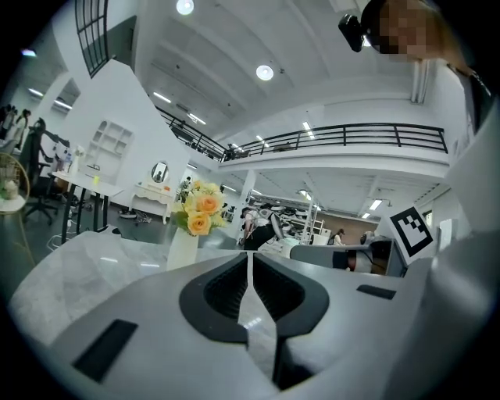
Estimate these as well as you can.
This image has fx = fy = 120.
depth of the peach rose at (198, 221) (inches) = 7.5
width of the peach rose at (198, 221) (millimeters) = 39
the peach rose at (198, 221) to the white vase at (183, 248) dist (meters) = 0.140
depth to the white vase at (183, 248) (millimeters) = 262
